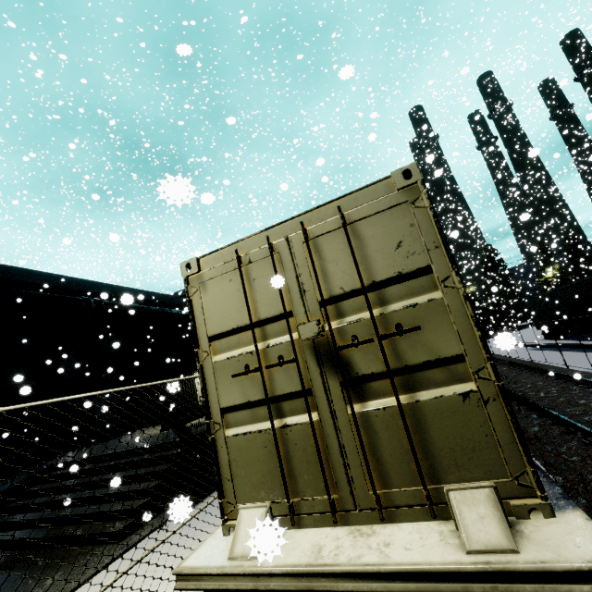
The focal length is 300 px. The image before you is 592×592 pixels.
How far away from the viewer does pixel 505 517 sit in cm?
179

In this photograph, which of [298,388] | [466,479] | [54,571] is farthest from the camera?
[54,571]

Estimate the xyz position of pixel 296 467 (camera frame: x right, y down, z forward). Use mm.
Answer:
(4, 1476, 2547)

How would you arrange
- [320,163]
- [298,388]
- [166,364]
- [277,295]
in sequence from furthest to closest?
[166,364], [320,163], [277,295], [298,388]

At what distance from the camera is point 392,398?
2.36 metres

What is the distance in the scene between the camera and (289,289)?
278 centimetres

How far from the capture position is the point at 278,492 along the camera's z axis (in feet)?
8.45

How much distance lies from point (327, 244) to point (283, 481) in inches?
82.3

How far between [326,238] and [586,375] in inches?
541

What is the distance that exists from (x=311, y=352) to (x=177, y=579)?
6.70ft

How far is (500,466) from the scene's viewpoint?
2.03 meters

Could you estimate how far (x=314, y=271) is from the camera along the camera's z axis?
8.71 feet

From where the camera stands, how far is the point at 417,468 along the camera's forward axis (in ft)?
7.09

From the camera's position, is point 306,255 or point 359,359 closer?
point 359,359

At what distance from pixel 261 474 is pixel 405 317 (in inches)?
73.9

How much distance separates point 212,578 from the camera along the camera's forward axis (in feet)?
7.25

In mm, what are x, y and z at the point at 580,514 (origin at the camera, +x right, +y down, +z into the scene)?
(1758, 1352, 1829)

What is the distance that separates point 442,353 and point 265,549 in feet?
5.63

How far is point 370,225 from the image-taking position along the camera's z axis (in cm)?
259

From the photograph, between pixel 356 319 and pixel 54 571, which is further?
pixel 54 571

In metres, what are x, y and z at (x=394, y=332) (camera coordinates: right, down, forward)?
(0.78, 0.29, 2.36)

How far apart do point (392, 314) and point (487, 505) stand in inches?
53.6

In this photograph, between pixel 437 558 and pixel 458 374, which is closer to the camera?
pixel 437 558
